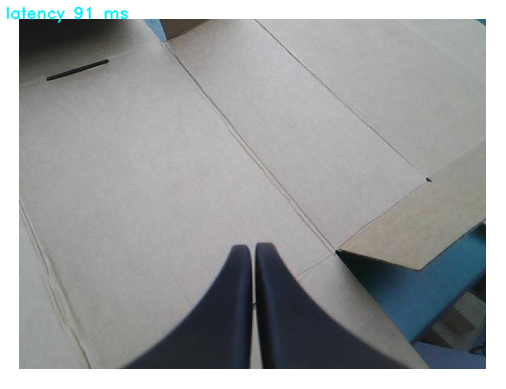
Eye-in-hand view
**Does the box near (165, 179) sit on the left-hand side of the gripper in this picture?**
Yes.

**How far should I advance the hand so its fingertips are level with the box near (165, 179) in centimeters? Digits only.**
19.8

